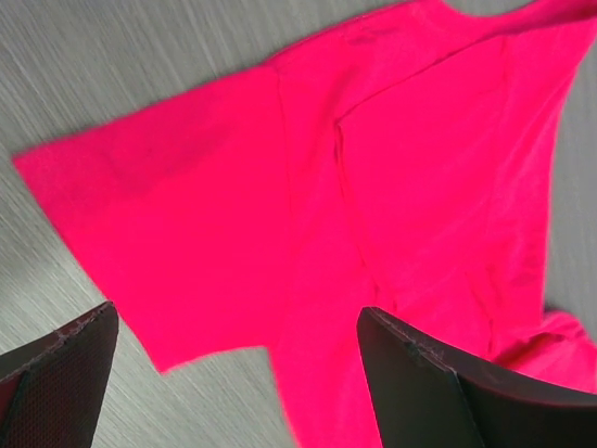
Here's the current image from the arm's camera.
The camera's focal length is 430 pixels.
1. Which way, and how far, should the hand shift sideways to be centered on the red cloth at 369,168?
right 101 mm
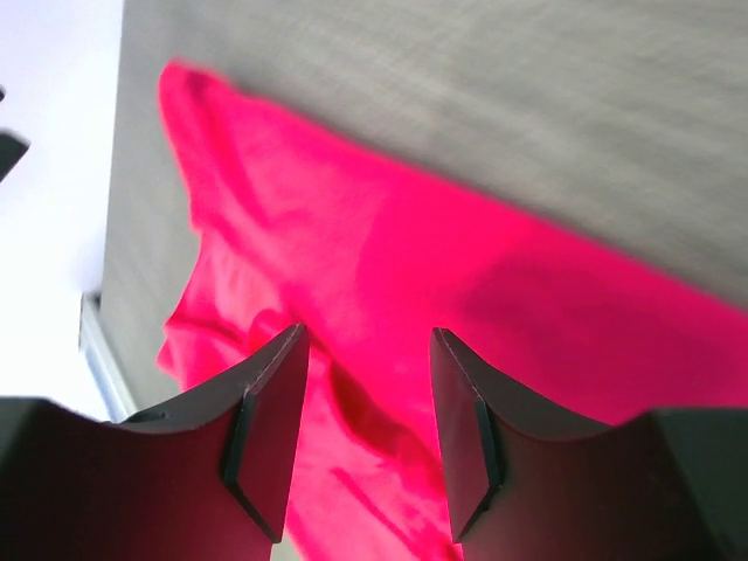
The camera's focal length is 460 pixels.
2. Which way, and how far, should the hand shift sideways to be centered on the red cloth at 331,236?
left 17 mm
